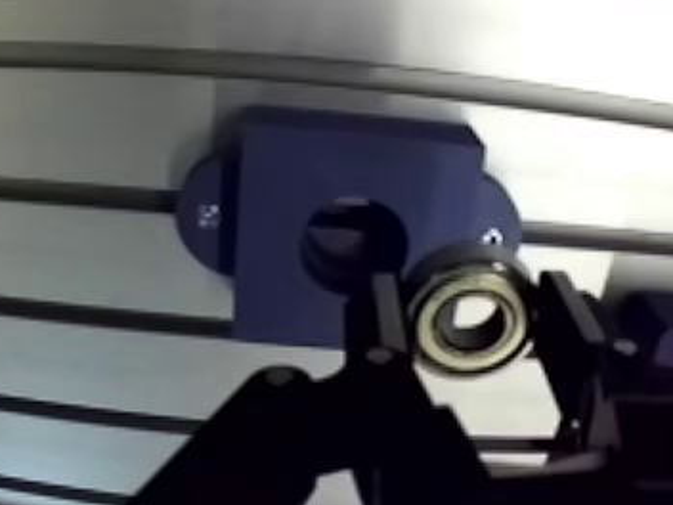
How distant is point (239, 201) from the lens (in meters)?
0.227

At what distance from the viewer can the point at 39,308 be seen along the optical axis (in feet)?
0.904

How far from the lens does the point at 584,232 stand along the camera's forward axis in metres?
0.266

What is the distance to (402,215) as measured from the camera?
0.752 feet

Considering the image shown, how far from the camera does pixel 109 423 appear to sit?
297mm

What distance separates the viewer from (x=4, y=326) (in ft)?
0.898

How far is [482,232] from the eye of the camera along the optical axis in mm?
250

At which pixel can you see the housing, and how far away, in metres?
(282, 188), 0.225 metres

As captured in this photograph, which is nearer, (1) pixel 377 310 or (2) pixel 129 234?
(1) pixel 377 310

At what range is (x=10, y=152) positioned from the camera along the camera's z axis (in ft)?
0.795

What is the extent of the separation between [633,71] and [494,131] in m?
0.055

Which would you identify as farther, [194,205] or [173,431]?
[173,431]

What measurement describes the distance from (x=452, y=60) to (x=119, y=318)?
0.158m

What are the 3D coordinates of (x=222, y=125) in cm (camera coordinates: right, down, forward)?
(-3.8, -4.2, 24.2)

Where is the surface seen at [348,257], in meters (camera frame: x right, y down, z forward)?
(0.004, 0.002, 0.248)

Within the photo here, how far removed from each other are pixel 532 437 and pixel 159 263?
0.172 metres

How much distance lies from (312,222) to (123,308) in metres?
0.086

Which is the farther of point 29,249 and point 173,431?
point 173,431

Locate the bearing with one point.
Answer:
[473,324]
